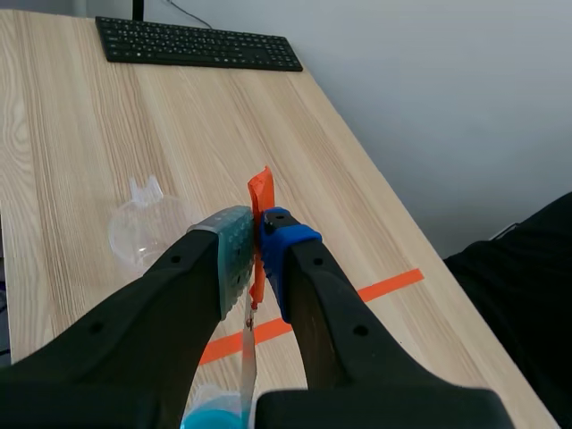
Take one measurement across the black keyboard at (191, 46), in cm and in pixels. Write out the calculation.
True size ≈ 40.5 cm
Opposite edges: (101, 38), (296, 56)
Size in the image = √((296 − 101)² + (56 − 38)²) = 196 px
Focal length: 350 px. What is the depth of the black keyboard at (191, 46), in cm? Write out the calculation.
Distance from the camera = focal length × true size ÷ size in the image = 350 × 40.5 ÷ 196 = 72.3 cm
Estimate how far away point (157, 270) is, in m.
0.083
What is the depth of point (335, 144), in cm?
69.1
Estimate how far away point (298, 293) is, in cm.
9.2
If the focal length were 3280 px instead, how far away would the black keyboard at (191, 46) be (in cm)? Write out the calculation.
Distance from the camera = focal length × true size ÷ size in the image = 3280 × 40.5 ÷ 196 = 677.8 cm
